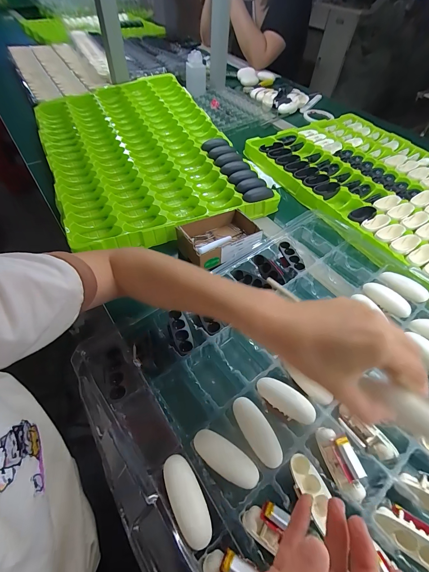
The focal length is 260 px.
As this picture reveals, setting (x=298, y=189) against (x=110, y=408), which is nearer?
(x=110, y=408)

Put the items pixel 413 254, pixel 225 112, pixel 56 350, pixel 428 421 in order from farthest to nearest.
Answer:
pixel 225 112
pixel 56 350
pixel 413 254
pixel 428 421

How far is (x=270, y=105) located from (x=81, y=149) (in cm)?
58.0

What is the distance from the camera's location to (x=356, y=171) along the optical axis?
602 millimetres

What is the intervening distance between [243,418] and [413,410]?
0.15 metres

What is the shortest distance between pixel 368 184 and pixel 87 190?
595mm

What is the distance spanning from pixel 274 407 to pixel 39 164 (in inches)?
27.07

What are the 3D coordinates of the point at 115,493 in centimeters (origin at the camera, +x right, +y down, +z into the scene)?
(-9.0, 18.8, 23.9)

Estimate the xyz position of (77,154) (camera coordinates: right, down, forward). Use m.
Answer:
(-0.306, -0.294, 0.590)

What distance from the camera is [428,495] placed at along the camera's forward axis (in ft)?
0.77

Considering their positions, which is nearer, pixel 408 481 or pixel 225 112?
pixel 408 481

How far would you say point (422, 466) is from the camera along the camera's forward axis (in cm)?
25.9

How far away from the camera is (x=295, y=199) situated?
575mm

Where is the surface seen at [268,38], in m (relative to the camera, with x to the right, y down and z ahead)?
(0.213, -0.973, 1.042)

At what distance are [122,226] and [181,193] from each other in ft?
0.49

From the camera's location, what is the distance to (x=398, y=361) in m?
0.17

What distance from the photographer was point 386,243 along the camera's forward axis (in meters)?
0.46

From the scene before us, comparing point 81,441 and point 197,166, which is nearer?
point 81,441

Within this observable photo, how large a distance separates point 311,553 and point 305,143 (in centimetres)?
76.4

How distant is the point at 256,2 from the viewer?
1097mm

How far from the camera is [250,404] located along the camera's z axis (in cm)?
27.8

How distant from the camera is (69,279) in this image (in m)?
0.24

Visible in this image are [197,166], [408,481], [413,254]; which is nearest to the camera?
[408,481]
